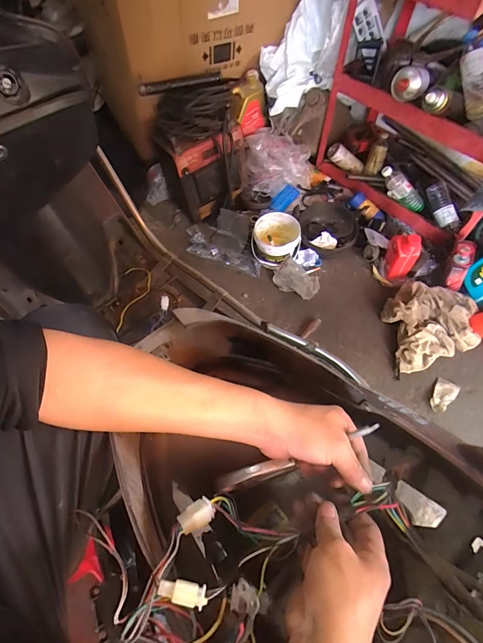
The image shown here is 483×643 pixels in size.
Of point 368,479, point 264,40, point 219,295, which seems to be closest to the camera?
point 368,479

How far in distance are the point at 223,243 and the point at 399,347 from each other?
734 millimetres

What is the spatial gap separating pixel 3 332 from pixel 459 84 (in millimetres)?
1297

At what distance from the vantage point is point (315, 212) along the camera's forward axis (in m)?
1.359

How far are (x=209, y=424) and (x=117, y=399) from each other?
8.7cm

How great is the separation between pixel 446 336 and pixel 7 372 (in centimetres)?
119.2

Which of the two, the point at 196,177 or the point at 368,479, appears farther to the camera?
the point at 196,177

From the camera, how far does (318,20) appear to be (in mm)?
1130

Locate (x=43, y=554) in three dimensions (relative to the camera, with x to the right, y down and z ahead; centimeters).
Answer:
(-19.9, 23.5, 34.3)

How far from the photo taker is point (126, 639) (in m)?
0.305

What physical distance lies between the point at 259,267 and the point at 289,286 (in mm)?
148

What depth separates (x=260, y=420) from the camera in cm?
32.7

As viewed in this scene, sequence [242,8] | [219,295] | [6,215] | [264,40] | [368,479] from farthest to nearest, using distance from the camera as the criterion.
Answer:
[264,40] > [242,8] > [219,295] > [6,215] > [368,479]

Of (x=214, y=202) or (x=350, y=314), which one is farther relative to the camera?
(x=214, y=202)

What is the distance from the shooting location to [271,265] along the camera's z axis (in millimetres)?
1273

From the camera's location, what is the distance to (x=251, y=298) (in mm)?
1230

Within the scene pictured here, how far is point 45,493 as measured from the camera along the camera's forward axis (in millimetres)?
345

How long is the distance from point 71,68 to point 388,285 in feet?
3.591

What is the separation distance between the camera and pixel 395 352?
1.105 m

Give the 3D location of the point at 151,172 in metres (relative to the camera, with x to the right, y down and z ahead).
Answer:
(-0.362, -0.603, 1.382)

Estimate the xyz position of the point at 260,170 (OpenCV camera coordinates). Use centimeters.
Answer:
(7.4, -59.1, 133.2)

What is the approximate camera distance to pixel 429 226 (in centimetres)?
123.4

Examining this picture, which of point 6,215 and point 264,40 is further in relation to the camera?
point 264,40
